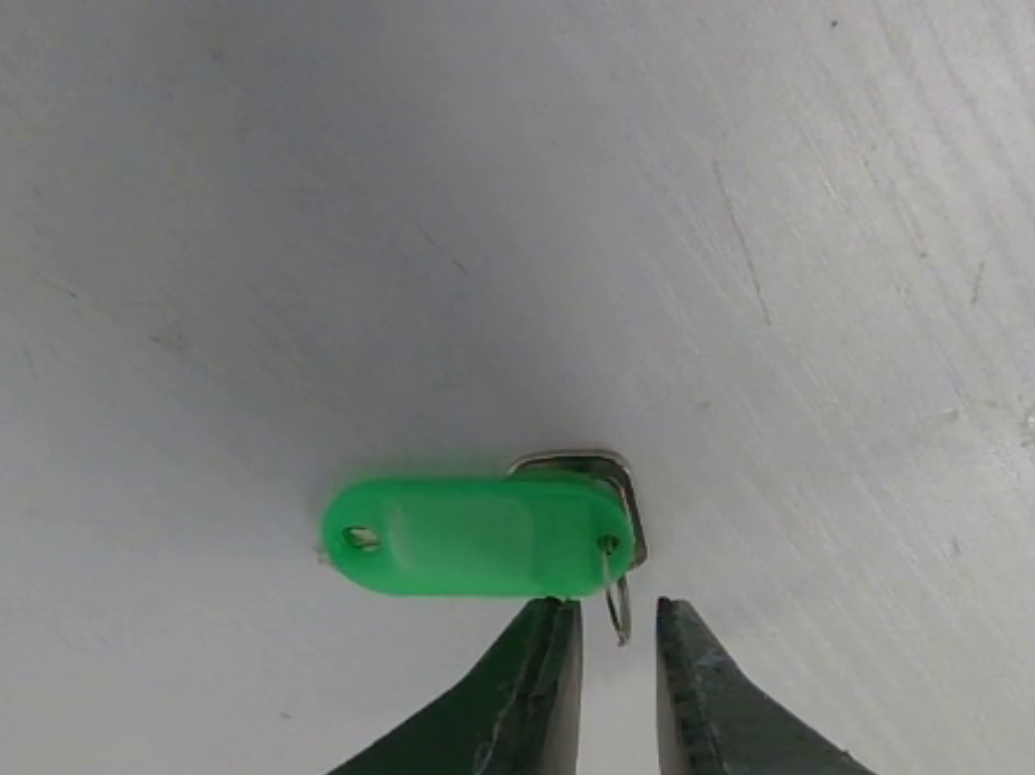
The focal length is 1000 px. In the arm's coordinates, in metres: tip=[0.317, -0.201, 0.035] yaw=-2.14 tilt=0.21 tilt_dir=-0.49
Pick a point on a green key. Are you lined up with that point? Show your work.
Green key: at (522, 535)
Where the gripper would land: (617, 571)
Gap right in the picture ≈ -0.015 m
Gap up in the picture ≈ 0.007 m
Picture right, in the arm's axes = (cos(yaw), sin(yaw)) = (cos(-2.14), sin(-2.14)) = (-0.539, -0.842)
Picture up, in the arm's axes = (-sin(yaw), cos(yaw)) = (0.842, -0.539)
Move = gap right · picture right + gap up · picture up = -0.015 · (-0.539, -0.842) + 0.007 · (0.842, -0.539) = (0.014, 0.009) m
New position = tip + move = (0.317, -0.201) + (0.014, 0.009) = (0.331, -0.192) m
Length of the move = √(0.014² + 0.009²) = 0.017 m
Lined up (within 0.02 m)? 0.017 < 0.02, so yes
